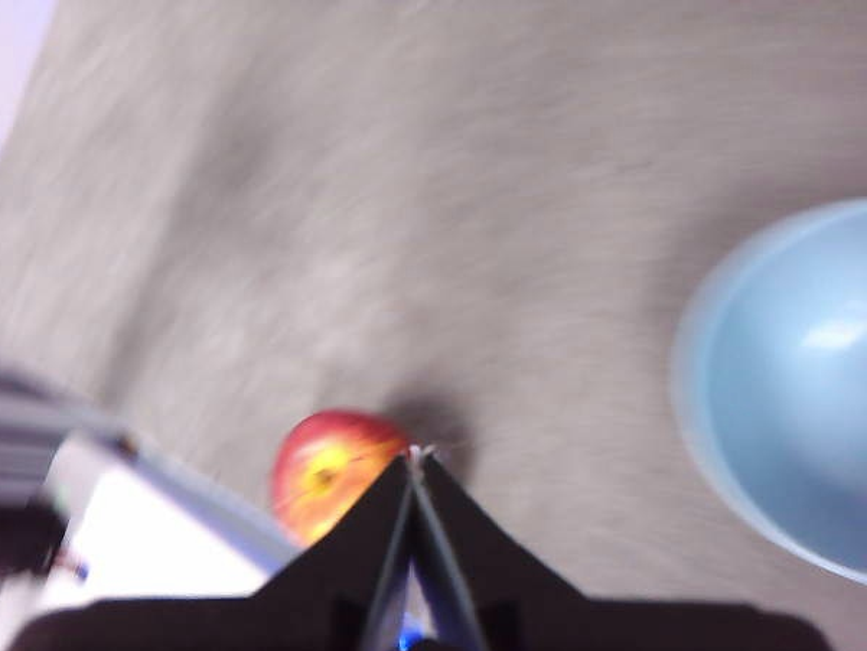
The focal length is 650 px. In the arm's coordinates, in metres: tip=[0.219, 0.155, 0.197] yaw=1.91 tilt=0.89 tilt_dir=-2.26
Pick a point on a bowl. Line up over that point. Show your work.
Bowl: pixel (769, 364)
Going straight down, the gripper lands at: (650, 534)
Gap right in the picture ~ 0.059 m
Gap up in the picture ~ 0.063 m
Picture right, in the arm's axes = (cos(yaw), sin(yaw)) = (cos(1.91), sin(1.91)) = (-0.333, 0.943)
Picture up, in the arm's axes = (-sin(yaw), cos(yaw)) = (-0.943, -0.333)
Move = gap right * picture right + gap up * picture up = 0.059 * (-0.333, 0.943) + 0.063 * (-0.943, -0.333) = (-0.079, 0.035) m
New position = tip + move = (0.219, 0.155) + (-0.079, 0.035) = (0.140, 0.190) m
Distance to move = sqrt((-0.079)**2 + 0.035**2) = 0.086 m
Lined up already (within 0.02 m)? 0.086 >= 0.02, so no
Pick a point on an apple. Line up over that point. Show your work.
Apple: pixel (336, 451)
Going straight down, the gripper lands at: (650, 534)
Gap right in the picture ~ -0.119 m
Gap up in the picture ~ 0.036 m
Picture right, in the arm's axes = (cos(yaw), sin(yaw)) = (cos(1.91), sin(1.91)) = (-0.333, 0.943)
Picture up, in the arm's axes = (-sin(yaw), cos(yaw)) = (-0.943, -0.333)
Move = gap right * picture right + gap up * picture up = -0.119 * (-0.333, 0.943) + 0.036 * (-0.943, -0.333) = (0.006, -0.124) m
New position = tip + move = (0.219, 0.155) + (0.006, -0.124) = (0.225, 0.031) m
Distance to move = sqrt(0.006**2 + (-0.124)**2) = 0.124 m
Lined up already (within 0.02 m)? 0.124 >= 0.02, so no
